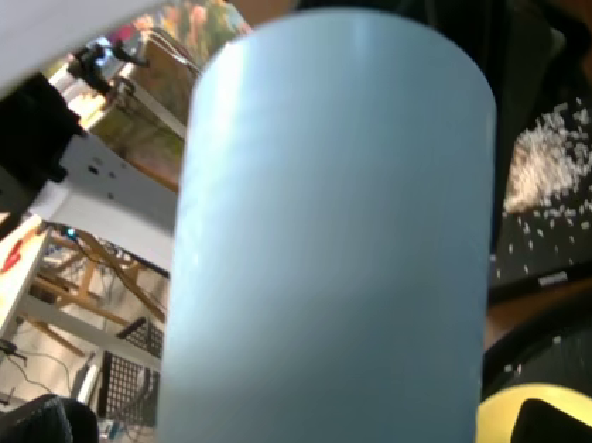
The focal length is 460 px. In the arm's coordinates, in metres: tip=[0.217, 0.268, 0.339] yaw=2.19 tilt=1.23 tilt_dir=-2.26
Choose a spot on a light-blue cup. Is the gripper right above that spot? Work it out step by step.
Light-blue cup: at (324, 352)
Going straight down, the gripper lands at: (283, 420)
Error right in the picture: about 0.025 m
Error up in the picture: about -0.002 m
Picture right, in the arm's axes = (cos(yaw), sin(yaw)) = (cos(2.19), sin(2.19)) = (-0.580, 0.814)
Picture up, in the arm's axes = (-sin(yaw), cos(yaw)) = (-0.814, -0.580)
Move = error right * picture right + error up * picture up = 0.025 * (-0.580, 0.814) + (-0.002) * (-0.814, -0.580) = (-0.013, 0.022) m
Target = tip + move = (0.217, 0.268) + (-0.013, 0.022) = (0.204, 0.290) m
Length of the move = sqrt((-0.013)^2 + 0.022^2) = 0.026 m
Lined up (within 0.02 m)? 0.026 >= 0.02, so no
